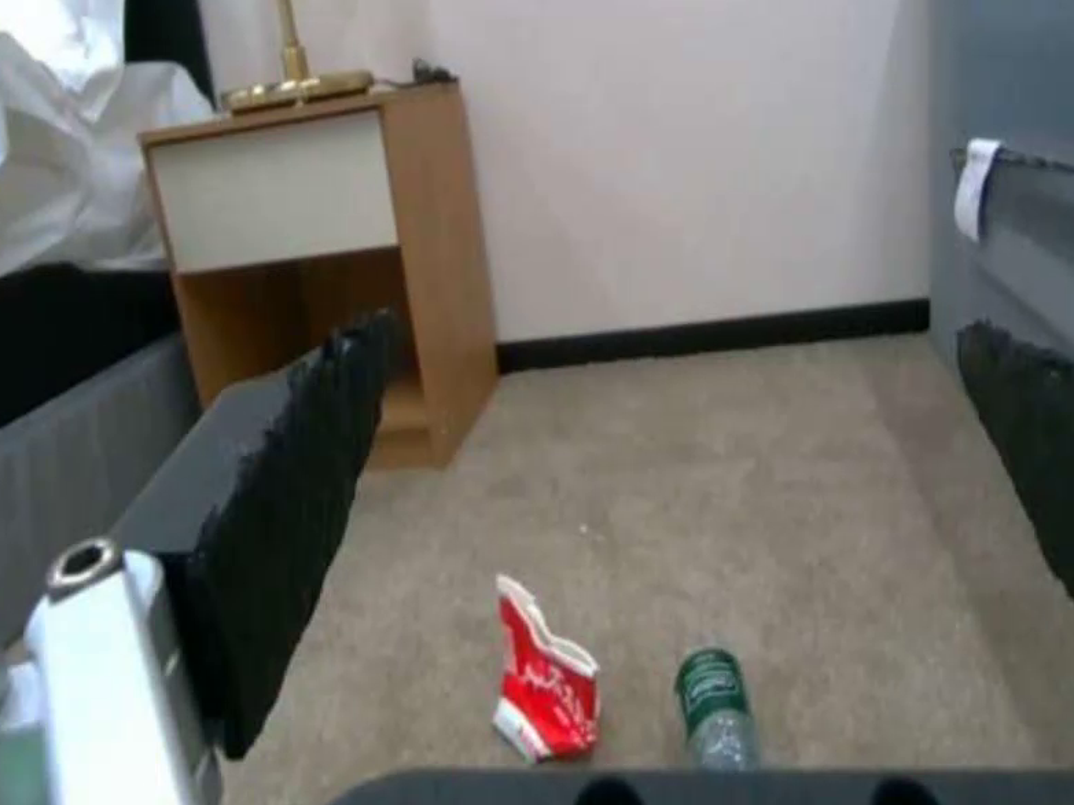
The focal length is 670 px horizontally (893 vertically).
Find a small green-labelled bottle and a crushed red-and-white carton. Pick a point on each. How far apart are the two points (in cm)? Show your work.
Small green-labelled bottle: at (714, 704), depth ≈ 53.7 cm
Crushed red-and-white carton: at (545, 690), depth ≈ 62.4 cm
Offset in the image plane ≈ 14.8 cm
Depth offset = 62.4 - 53.7 = 8.7 cm
Total distance = √(offset in the image plane² + depth offset²) = √(14.8² + 8.7²) = 17.2 cm
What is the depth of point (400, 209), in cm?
98.0
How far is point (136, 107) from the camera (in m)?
1.123
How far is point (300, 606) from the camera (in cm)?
8.9
